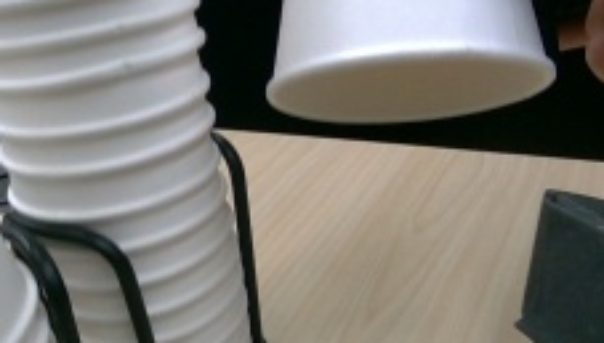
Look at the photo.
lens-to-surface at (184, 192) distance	8 inches.
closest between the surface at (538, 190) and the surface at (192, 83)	The surface at (192, 83).
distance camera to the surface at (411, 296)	14 inches.
